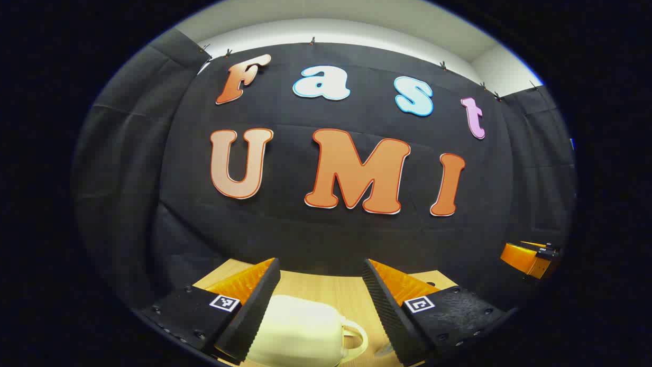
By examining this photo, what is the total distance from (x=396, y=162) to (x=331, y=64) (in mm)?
549

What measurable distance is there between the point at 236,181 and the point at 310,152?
0.321m

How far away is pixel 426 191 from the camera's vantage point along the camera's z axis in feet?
1.896

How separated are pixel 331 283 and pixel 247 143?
0.732m

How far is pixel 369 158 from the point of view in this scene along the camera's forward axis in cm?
57.7

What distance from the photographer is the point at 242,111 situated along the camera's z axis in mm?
579

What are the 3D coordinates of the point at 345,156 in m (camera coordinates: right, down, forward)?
(0.068, -0.106, 0.579)

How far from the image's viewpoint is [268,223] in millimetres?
625

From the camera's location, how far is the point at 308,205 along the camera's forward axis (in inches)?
23.95

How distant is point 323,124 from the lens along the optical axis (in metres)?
0.576

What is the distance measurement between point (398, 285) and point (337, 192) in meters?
0.509

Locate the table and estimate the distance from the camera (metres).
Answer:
[350,296], 0.493 metres

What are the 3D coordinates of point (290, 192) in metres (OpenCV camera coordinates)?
(-0.129, 0.038, 0.607)

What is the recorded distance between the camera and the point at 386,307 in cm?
7.4

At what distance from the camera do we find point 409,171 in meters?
0.578
